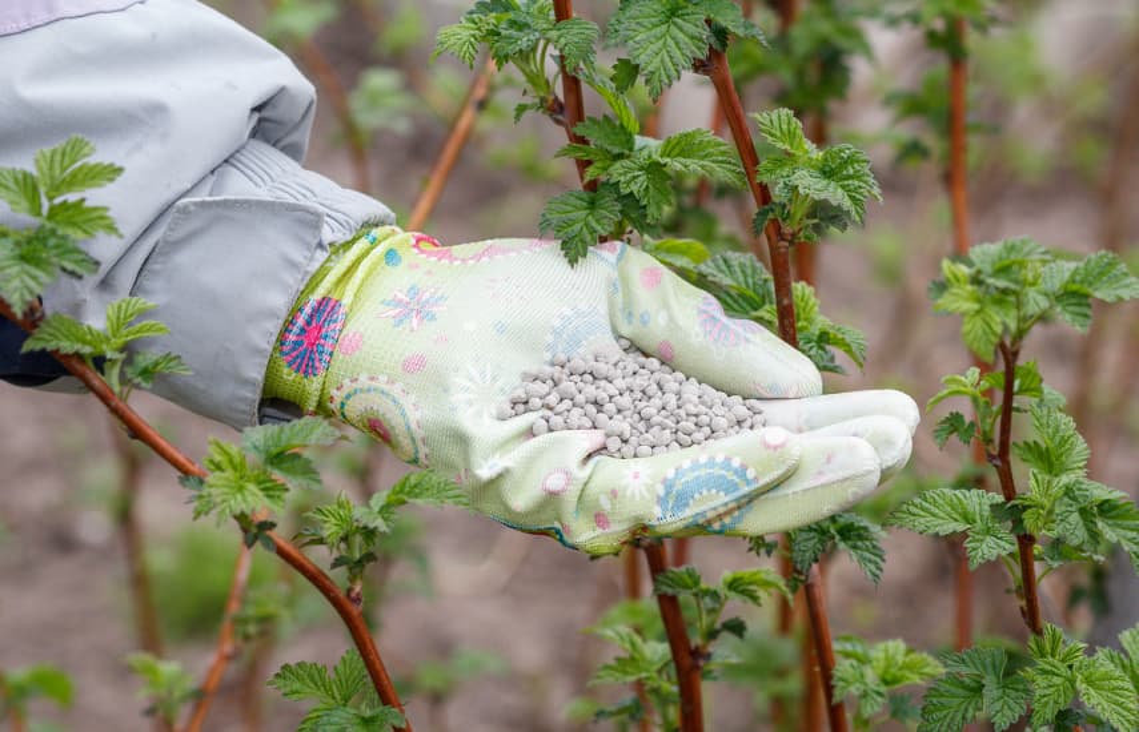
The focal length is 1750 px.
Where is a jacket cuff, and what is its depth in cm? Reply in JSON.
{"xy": [241, 274], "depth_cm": 59.3}
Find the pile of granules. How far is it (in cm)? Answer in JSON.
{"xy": [629, 402], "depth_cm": 57.9}
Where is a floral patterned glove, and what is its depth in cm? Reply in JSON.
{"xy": [537, 306], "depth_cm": 59.0}
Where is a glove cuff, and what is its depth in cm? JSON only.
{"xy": [328, 317], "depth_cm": 60.1}
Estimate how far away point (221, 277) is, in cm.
59.3
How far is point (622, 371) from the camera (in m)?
0.587
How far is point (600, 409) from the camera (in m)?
0.580
